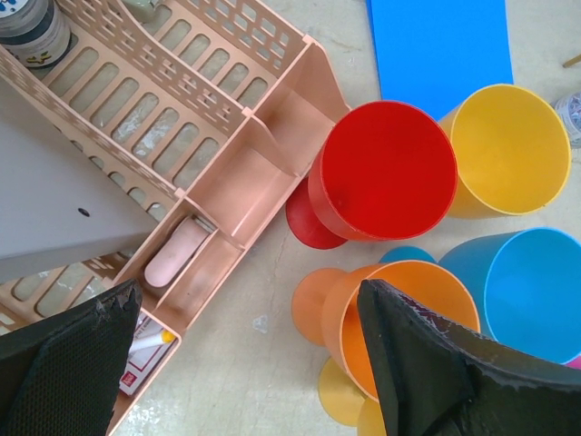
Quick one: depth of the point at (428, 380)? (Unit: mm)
About 93 mm
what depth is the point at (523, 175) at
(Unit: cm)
About 28.0 cm
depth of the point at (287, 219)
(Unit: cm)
About 38.2 cm
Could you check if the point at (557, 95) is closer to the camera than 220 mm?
No
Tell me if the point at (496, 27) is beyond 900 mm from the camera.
No
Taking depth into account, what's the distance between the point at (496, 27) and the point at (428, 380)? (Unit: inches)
About 18.6 in
